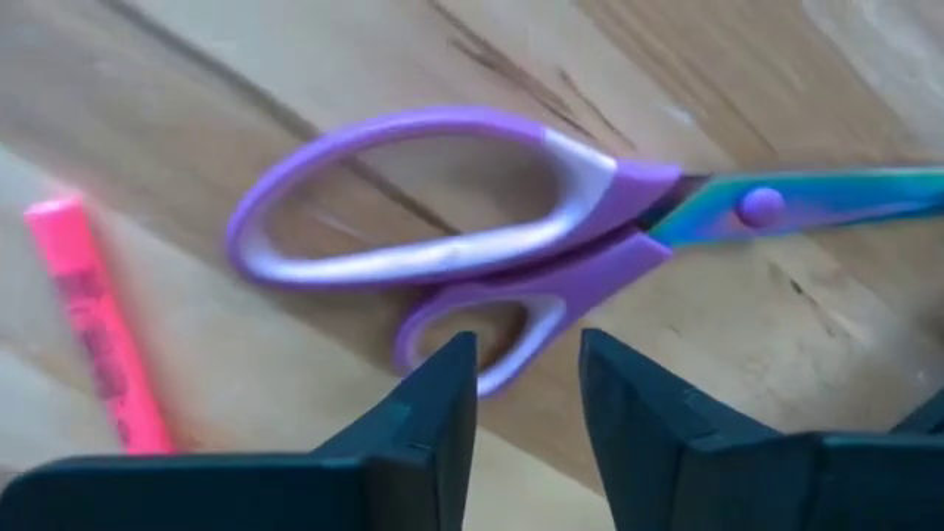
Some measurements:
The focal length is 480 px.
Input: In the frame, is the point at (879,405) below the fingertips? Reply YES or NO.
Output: YES
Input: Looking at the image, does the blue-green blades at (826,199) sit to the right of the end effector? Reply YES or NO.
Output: YES
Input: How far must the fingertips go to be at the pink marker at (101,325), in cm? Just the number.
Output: 11.1
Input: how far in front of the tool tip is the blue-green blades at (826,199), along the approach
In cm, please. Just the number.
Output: 2.2
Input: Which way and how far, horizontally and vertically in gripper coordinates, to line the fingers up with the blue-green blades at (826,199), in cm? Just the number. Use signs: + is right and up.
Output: 7.6, 2.9
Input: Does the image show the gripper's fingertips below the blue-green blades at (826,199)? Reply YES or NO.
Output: YES
